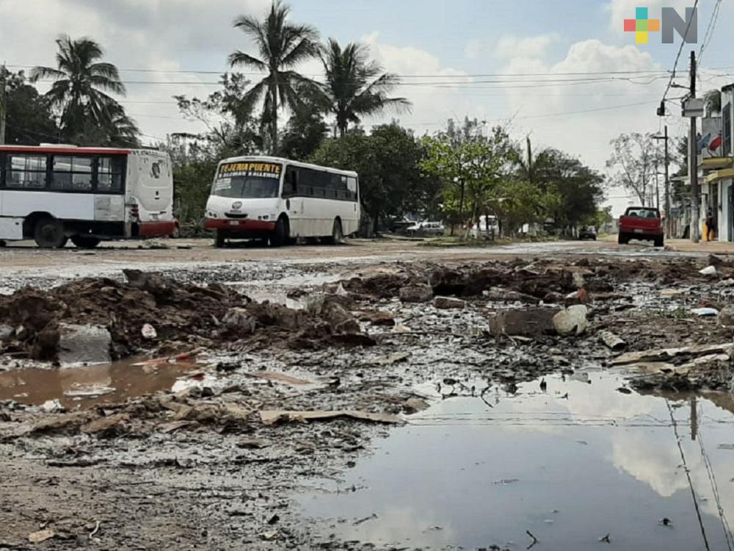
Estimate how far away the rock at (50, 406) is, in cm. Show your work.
Edges: (40, 409), (62, 404)
Actual size ~ 14.4 cm
Size in the image = sqrt((62 - 40)**2 + (409 - 404)**2) = 23 px
Focal length ~ 890 px
Depth = focal length * actual size / size in the image = 890 * 14.4 / 23 = 557.2 cm
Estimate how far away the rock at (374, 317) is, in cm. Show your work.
Edges: (359, 317), (394, 318)
Actual size ~ 37.2 cm
Size in the image = sqrt((394 - 359)**2 + (318 - 317)**2) = 35 px
Depth = focal length * actual size / size in the image = 890 * 37.2 / 35 = 945.9 cm
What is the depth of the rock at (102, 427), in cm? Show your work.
Edges: (82, 431), (129, 422)
Actual size ~ 26.0 cm
Size in the image = sqrt((129 - 82)**2 + (431 - 422)**2) = 48 px
Depth = focal length * actual size / size in the image = 890 * 26.0 / 48 = 482.1 cm
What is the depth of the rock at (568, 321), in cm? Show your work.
Edges: (552, 319), (587, 319)
Actual size ~ 32.0 cm
Size in the image = 587 - 552 = 35 px
Depth = focal length * actual size / size in the image = 890 * 32.0 / 35 = 813.7 cm
